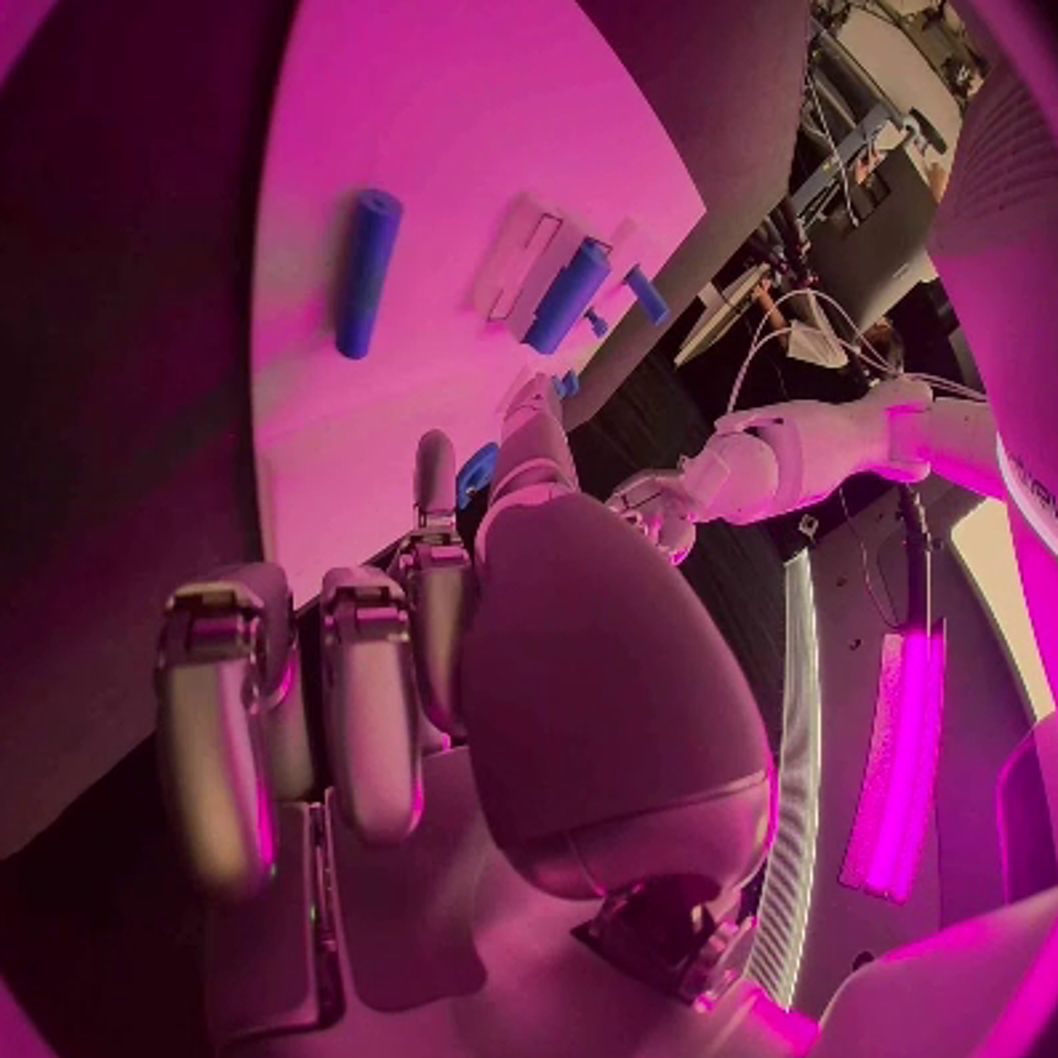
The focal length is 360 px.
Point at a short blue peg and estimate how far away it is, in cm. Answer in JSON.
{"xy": [366, 267], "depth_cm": 9.3}
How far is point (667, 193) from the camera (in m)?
0.20
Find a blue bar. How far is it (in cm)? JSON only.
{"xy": [568, 294], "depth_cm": 17.7}
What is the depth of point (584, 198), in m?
0.16
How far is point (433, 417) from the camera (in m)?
0.24
